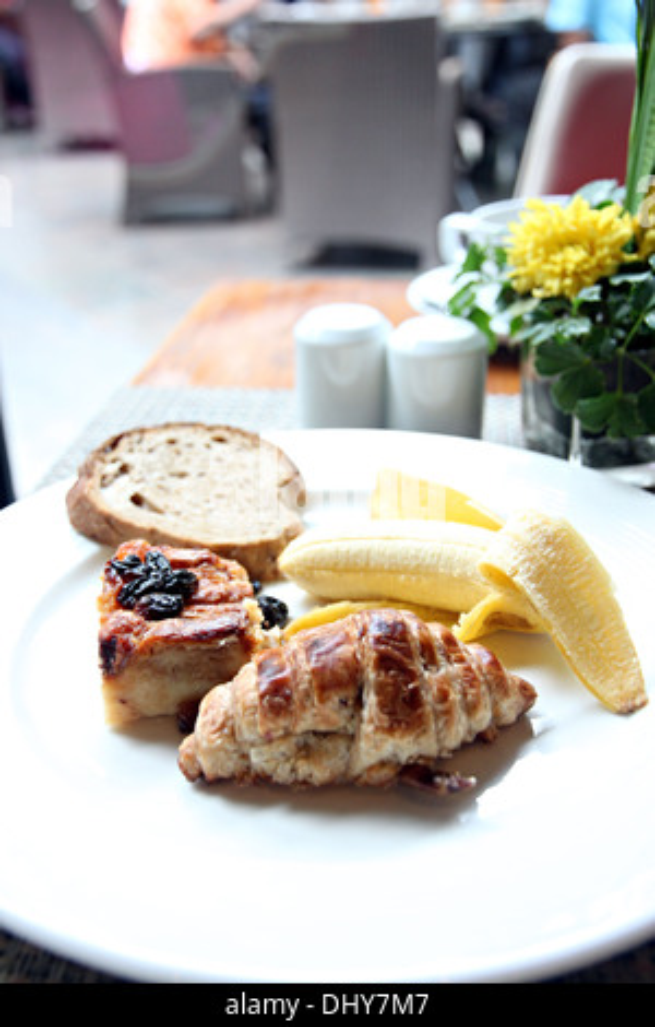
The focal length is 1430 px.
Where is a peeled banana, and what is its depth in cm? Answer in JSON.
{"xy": [407, 569], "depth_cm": 54.1}
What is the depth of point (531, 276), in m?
0.614
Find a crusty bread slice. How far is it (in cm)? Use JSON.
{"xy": [191, 492], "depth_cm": 63.1}
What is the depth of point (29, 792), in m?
0.455
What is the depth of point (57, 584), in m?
0.563
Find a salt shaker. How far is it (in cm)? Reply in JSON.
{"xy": [341, 366], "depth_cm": 67.1}
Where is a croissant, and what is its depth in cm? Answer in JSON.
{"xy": [354, 706], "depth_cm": 46.0}
